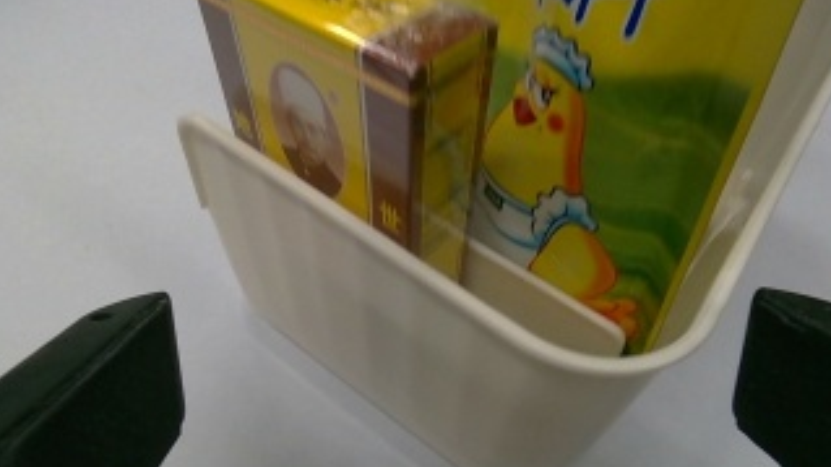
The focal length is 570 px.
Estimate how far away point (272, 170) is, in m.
0.122
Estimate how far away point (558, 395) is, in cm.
10.3
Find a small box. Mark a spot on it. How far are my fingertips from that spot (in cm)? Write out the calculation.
Where the fingertips would meet: pixel (450, 299), depth: about 11.2 cm
Small box: pixel (355, 61), depth: about 9.6 cm
Ahead = object depth - fingertip depth = 9.6 - 11.2 = -1.6 cm
Right of the fingertips: about -1.7 cm
Down from the fingertips: about -4.1 cm
Straight-line distance = sqrt(ahead^2 + right^2 + down^2) = sqrt((-1.6)^2 + (-1.7)^2 + (-4.1)^2) = 4.7 cm
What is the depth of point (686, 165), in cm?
10.2
